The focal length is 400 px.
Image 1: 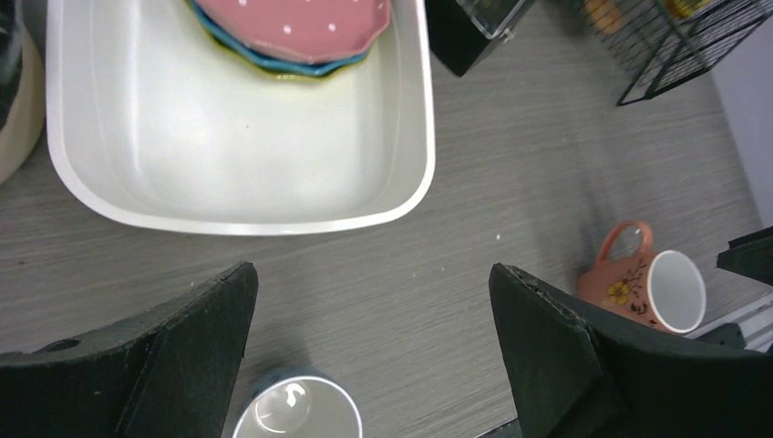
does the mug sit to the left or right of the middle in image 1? right
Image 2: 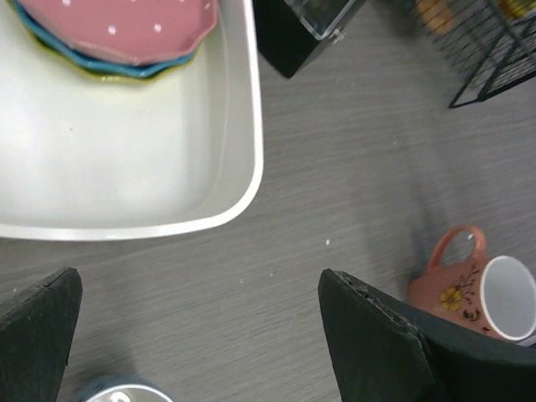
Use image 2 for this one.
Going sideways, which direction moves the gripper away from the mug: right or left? left
